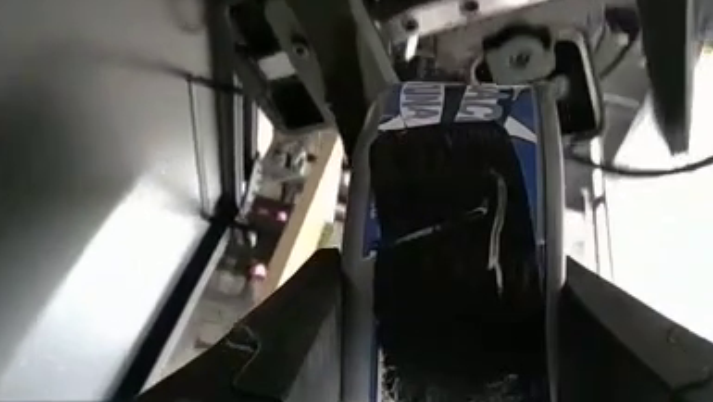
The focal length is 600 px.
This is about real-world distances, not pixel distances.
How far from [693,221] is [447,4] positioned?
3601mm

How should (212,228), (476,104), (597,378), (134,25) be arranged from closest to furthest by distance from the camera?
(597,378)
(476,104)
(134,25)
(212,228)

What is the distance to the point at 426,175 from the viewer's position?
9.7 centimetres

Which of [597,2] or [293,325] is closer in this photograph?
[293,325]

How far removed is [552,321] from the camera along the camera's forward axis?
0.087m

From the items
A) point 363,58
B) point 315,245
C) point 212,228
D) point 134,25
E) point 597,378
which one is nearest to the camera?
point 597,378

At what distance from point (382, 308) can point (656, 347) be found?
0.040 meters

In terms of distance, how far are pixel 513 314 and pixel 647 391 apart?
1.09 inches

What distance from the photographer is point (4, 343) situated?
383mm

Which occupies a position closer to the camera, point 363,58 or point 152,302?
point 363,58

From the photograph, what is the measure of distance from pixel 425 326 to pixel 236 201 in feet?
2.220

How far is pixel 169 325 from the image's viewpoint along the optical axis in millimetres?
658

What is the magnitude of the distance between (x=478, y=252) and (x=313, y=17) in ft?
0.344

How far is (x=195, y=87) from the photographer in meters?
0.567

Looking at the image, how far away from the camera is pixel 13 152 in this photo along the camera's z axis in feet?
1.119

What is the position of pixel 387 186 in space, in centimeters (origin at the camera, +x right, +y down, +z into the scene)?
(0.5, -0.2, 9.8)

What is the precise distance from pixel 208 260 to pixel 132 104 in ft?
0.959

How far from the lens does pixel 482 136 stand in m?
0.099

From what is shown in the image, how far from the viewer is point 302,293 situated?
0.086 metres

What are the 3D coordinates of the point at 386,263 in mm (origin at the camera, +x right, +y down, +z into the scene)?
(5, 10, 94)

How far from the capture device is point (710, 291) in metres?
2.992

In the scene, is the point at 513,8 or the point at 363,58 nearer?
the point at 363,58

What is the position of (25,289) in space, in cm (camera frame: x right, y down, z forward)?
(-20.6, 5.5, 38.9)
